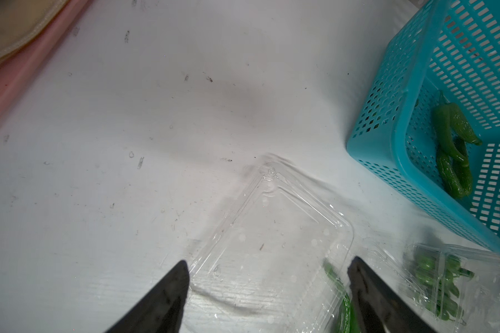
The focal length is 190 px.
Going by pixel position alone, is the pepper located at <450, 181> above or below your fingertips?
The pepper located at <450, 181> appears above the fingertips in the photo.
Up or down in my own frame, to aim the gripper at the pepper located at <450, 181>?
To aim directly at the pepper located at <450, 181>, the end effector must shift, in its own frame, down.
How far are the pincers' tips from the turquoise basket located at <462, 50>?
Around 377 millimeters to the turquoise basket.
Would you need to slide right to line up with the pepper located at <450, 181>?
Yes.
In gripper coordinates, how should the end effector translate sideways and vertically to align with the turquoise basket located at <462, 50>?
It's 275 millimeters right and 103 millimeters up in the gripper's frame.
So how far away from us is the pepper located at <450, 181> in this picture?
The depth is 304 millimeters.
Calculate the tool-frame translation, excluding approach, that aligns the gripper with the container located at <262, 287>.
The sideways and vertical offset from the gripper's axis to the container located at <262, 287> is 4 millimeters left and 135 millimeters down.
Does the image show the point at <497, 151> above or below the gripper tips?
The point at <497, 151> appears above the gripper tips in the image.
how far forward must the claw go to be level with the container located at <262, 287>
Estimated 73 millimeters.
